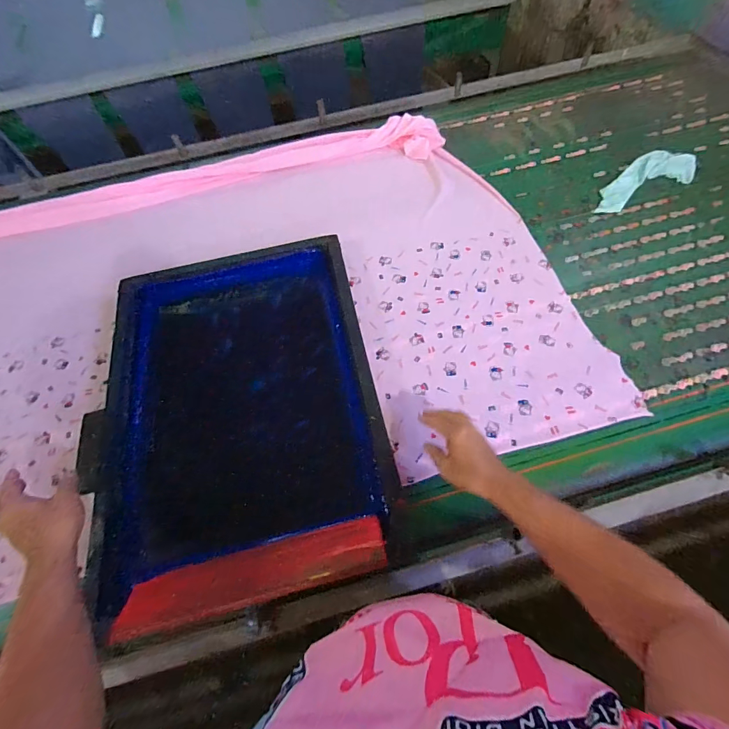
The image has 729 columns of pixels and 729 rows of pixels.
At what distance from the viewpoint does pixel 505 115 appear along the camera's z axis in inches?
44.58

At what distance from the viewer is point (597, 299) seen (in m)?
0.822

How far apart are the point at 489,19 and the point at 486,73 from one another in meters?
0.173

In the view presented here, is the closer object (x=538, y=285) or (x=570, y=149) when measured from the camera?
(x=538, y=285)

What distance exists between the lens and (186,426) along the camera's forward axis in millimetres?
722

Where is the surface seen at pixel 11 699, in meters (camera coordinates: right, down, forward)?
(-0.339, 0.321, 0.354)

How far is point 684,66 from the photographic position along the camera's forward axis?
123.1 cm

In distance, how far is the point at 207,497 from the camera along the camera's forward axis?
0.669 meters

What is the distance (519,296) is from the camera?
2.745 feet

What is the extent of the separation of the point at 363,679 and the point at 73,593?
0.363 meters

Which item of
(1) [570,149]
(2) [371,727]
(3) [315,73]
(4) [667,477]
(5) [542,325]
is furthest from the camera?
(3) [315,73]

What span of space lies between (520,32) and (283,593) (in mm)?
2928

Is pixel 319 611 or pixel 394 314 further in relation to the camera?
pixel 394 314

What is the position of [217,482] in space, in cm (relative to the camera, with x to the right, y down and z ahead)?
(-27.1, 21.7, 68.2)

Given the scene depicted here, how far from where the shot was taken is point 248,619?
1.791 ft

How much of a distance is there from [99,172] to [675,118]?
177.9cm

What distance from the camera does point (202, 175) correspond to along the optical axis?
1106 millimetres

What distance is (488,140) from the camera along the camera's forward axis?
1089 mm

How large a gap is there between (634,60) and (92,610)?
2.083 metres

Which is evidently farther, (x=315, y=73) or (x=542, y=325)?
(x=315, y=73)

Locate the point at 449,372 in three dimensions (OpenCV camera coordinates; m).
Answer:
(0.177, 0.017, 0.766)

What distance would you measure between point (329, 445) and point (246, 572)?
0.245m

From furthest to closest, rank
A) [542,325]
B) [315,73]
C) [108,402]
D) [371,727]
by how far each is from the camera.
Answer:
[315,73] > [542,325] > [108,402] > [371,727]
